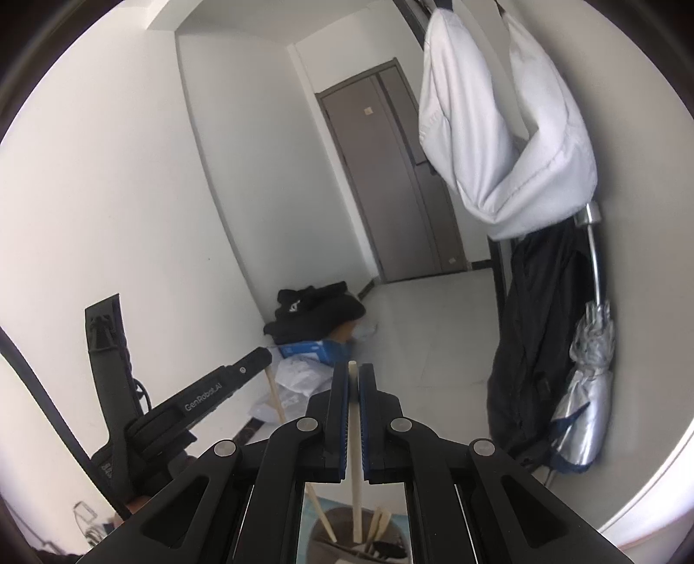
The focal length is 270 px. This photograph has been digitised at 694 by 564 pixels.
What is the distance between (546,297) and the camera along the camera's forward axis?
0.816ft

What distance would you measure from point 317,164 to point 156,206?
1459mm

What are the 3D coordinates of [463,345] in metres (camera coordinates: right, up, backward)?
(0.563, -0.233, -1.297)

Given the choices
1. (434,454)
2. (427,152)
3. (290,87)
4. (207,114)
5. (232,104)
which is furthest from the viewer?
(290,87)

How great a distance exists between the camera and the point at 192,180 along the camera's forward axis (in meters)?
1.023

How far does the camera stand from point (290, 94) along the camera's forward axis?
5.732 feet

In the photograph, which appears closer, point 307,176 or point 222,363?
point 222,363

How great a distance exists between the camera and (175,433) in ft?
0.346

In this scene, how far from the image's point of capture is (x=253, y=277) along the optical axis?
4.437ft

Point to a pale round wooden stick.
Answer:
(356,469)

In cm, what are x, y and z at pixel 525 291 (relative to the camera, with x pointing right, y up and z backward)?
(20.0, 1.1, -26.9)

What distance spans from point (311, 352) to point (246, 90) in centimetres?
180.7

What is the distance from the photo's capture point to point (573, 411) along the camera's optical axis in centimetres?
20.7

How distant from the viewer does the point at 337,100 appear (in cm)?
192.9

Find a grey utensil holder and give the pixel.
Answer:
(343, 536)

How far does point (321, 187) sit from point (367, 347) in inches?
51.95

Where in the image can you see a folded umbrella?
(586,391)

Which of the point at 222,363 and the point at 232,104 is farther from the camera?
the point at 232,104

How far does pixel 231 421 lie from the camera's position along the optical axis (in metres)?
1.074

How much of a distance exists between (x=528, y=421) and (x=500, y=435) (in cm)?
7.6
